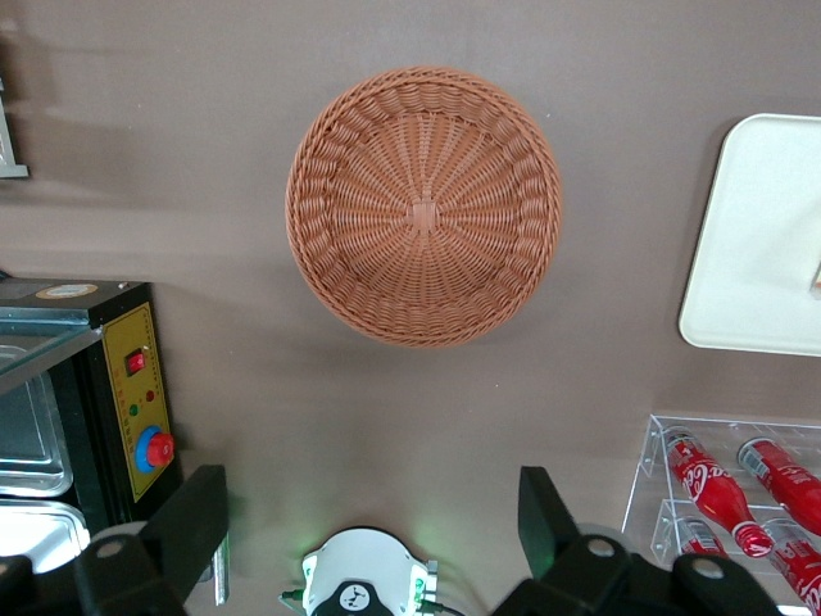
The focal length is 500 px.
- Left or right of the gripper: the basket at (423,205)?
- It's right for the basket at (423,205).
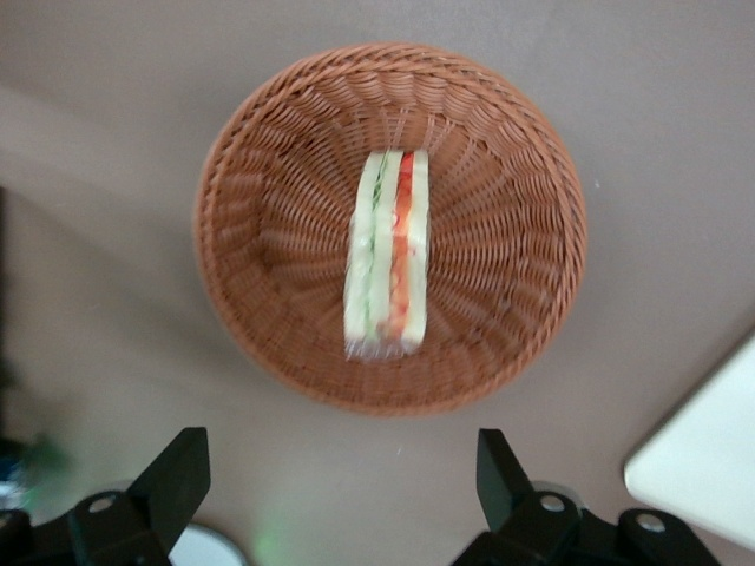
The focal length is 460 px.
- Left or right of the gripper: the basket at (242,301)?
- It's left for the basket at (242,301).
